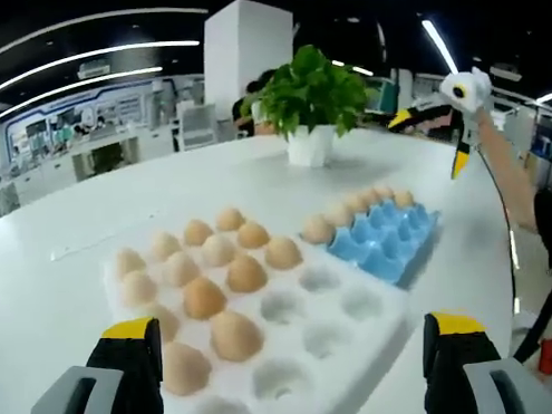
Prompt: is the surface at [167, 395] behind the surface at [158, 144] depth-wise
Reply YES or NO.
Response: NO.

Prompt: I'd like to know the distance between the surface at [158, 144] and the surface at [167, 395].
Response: 274 cm.

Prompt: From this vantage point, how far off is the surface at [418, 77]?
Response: 431 cm.

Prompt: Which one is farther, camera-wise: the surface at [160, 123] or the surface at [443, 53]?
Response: The surface at [443, 53].

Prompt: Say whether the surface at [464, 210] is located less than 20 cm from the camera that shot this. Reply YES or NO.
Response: NO.

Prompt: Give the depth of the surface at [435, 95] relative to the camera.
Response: 33 cm.

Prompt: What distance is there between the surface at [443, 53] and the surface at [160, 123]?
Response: 545 cm.

